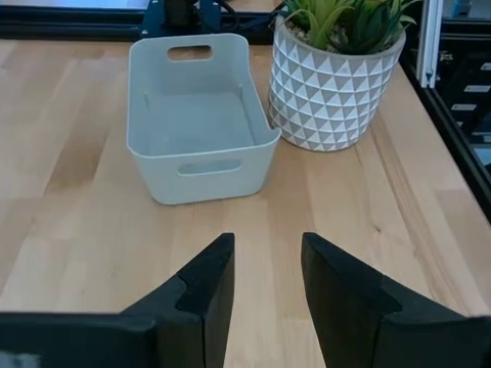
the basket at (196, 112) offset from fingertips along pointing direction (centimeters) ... 34.0
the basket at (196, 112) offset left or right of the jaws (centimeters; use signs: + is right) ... -6.2
